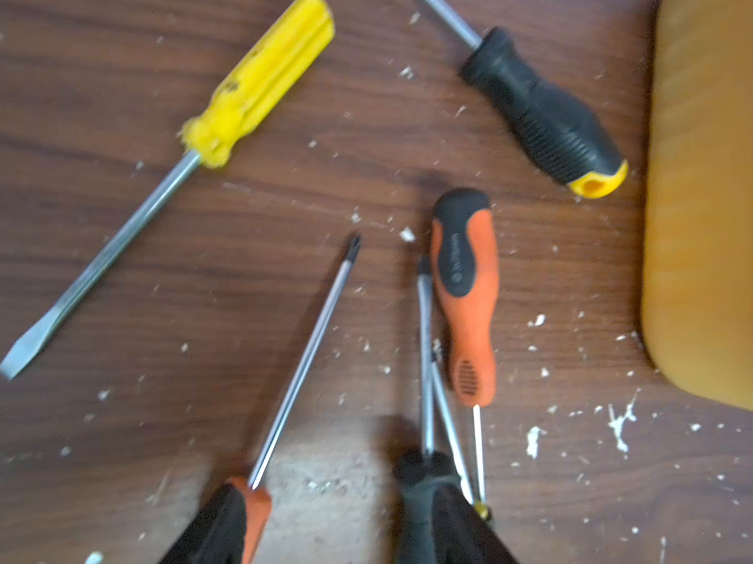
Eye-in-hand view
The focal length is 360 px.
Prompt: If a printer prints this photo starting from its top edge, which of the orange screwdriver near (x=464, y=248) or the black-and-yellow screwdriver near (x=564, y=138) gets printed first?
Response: the black-and-yellow screwdriver

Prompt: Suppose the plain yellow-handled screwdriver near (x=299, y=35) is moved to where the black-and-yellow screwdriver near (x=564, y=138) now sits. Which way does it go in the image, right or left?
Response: right

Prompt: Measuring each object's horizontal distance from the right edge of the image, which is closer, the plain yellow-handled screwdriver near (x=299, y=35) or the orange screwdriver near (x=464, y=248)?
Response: the orange screwdriver

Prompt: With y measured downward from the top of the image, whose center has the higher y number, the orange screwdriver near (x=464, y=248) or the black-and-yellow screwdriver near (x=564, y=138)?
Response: the orange screwdriver

